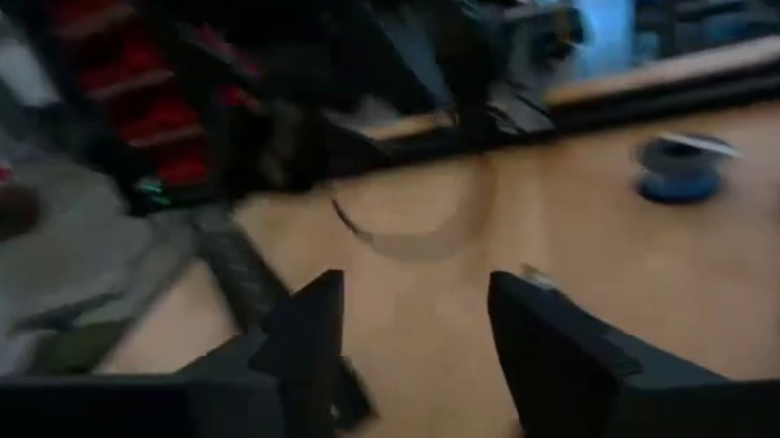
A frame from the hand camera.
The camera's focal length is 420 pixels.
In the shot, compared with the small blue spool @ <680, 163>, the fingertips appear lower.
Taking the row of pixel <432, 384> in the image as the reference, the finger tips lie above it.
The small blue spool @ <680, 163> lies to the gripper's right.
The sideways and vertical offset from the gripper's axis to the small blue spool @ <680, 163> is 23.9 cm right and 2.3 cm down.
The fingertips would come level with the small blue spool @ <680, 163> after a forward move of 24.3 cm.
